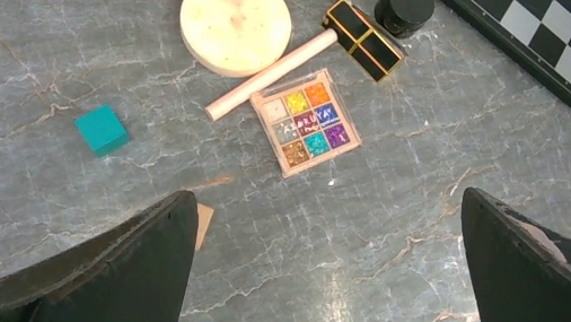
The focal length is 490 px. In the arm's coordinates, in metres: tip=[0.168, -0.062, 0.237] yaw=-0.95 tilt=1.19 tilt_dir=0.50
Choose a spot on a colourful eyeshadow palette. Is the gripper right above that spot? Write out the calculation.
Colourful eyeshadow palette: pixel (308, 121)
Spot straight below the gripper: (239, 251)
Error right in the picture ≈ 0.048 m
Error up in the picture ≈ 0.102 m
Picture right, in the arm's axes = (cos(yaw), sin(yaw)) = (cos(-0.95), sin(-0.95)) = (0.582, -0.813)
Picture up, in the arm's axes = (-sin(yaw), cos(yaw)) = (0.813, 0.582)
Move = error right × picture right + error up × picture up = 0.048 × (0.582, -0.813) + 0.102 × (0.813, 0.582) = (0.111, 0.020) m
Goal = tip + move = (0.168, -0.062) + (0.111, 0.020) = (0.279, -0.042) m
Length of the move = √(0.111² + 0.020²) = 0.113 m
Lined up (within 0.02 m)? 0.113 ≥ 0.02, so no
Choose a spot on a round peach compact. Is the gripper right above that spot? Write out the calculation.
Round peach compact: pixel (235, 24)
Spot straight below the gripper: (239, 251)
Error right in the picture ≈ -0.014 m
Error up in the picture ≈ 0.176 m
Picture right, in the arm's axes = (cos(yaw), sin(yaw)) = (cos(-0.95), sin(-0.95)) = (0.582, -0.813)
Picture up, in the arm's axes = (-sin(yaw), cos(yaw)) = (0.813, 0.582)
Move = error right × picture right + error up × picture up = -0.014 × (0.582, -0.813) + 0.176 × (0.813, 0.582) = (0.135, 0.114) m
Goal = tip + move = (0.168, -0.062) + (0.135, 0.114) = (0.303, 0.052) m
Length of the move = √(0.135² + 0.114²) = 0.177 m
Lined up (within 0.02 m)? 0.177 ≥ 0.02, so no
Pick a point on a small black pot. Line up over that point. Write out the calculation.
Small black pot: pixel (404, 7)
Spot straight below the gripper: (239, 251)
Error right in the picture ≈ 0.126 m
Error up in the picture ≈ 0.206 m
Picture right, in the arm's axes = (cos(yaw), sin(yaw)) = (cos(-0.95), sin(-0.95)) = (0.582, -0.813)
Picture up, in the arm's axes = (-sin(yaw), cos(yaw)) = (0.813, 0.582)
Move = error right × picture right + error up × picture up = 0.126 × (0.582, -0.813) + 0.206 × (0.813, 0.582) = (0.241, 0.017) m
Goal = tip + move = (0.168, -0.062) + (0.241, 0.017) = (0.409, -0.045) m
Length of the move = √(0.241² + 0.017²) = 0.242 m
Lined up already (within 0.02 m)? 0.242 ≥ 0.02, so no
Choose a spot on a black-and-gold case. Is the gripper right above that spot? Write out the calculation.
Black-and-gold case: pixel (361, 53)
Spot straight below the gripper: (239, 251)
Error right in the picture ≈ 0.092 m
Error up in the picture ≈ 0.165 m
Picture right, in the arm's axes = (cos(yaw), sin(yaw)) = (cos(-0.95), sin(-0.95)) = (0.582, -0.813)
Picture up, in the arm's axes = (-sin(yaw), cos(yaw)) = (0.813, 0.582)
Move = error right × picture right + error up × picture up = 0.092 × (0.582, -0.813) + 0.165 × (0.813, 0.582) = (0.188, 0.021) m
Goal = tip + move = (0.168, -0.062) + (0.188, 0.021) = (0.356, -0.041) m
Length of the move = √(0.188² + 0.021²) = 0.189 m
Lined up (within 0.02 m)? 0.189 ≥ 0.02, so no
